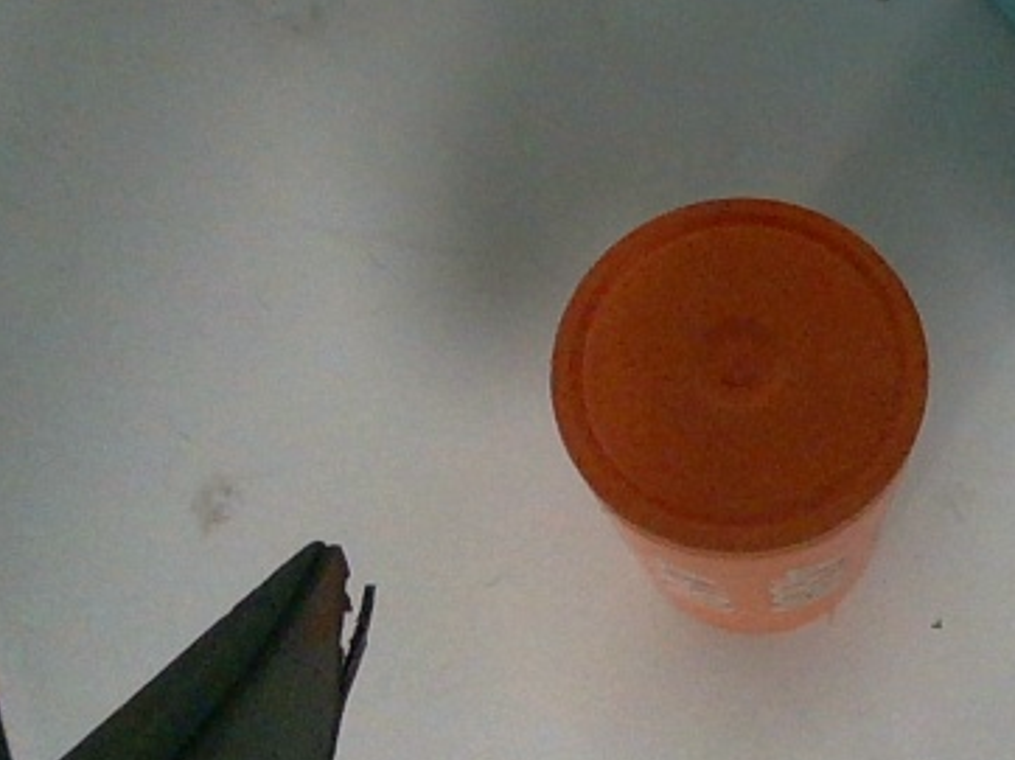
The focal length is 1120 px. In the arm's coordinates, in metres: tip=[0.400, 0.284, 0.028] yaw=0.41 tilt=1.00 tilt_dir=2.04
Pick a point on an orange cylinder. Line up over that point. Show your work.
Orange cylinder: at (738, 371)
Spot straight below the gripper: (752, 705)
Offset right in the picture ≈ -0.001 m
Offset up in the picture ≈ 0.026 m
Picture right, in the arm's axes = (cos(yaw), sin(yaw)) = (cos(0.41), sin(0.41)) = (0.917, 0.399)
Picture up, in the arm's axes = (-sin(yaw), cos(yaw)) = (-0.399, 0.917)
Move = offset right · picture right + offset up · picture up = -0.001 · (0.917, 0.399) + 0.026 · (-0.399, 0.917) = (-0.011, 0.023) m
Goal = tip + move = (0.400, 0.284) + (-0.011, 0.023) = (0.389, 0.307) m
Distance to move = √((-0.011)² + 0.023²) = 0.025 m
Already lined up (within 0.02 m)? 0.025 ≥ 0.02, so no
